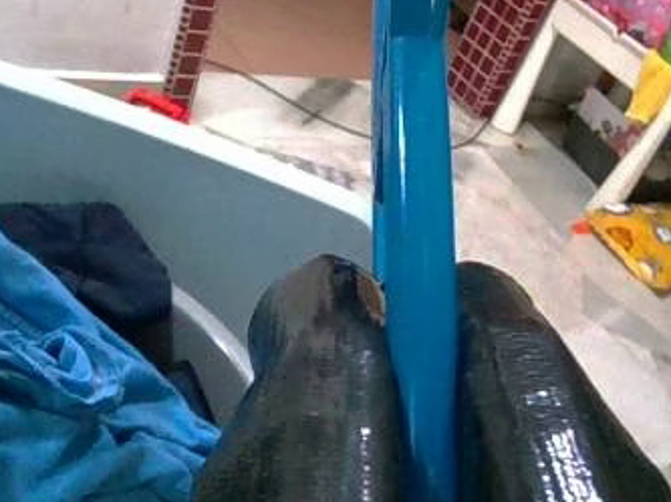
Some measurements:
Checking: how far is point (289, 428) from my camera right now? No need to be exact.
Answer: approximately 6 centimetres
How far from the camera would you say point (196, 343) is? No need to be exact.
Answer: approximately 43 centimetres
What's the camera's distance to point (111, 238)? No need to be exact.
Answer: approximately 44 centimetres
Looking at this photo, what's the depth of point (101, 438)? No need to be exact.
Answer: approximately 28 centimetres
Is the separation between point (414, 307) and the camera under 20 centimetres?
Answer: yes
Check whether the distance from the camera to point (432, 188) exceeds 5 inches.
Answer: no
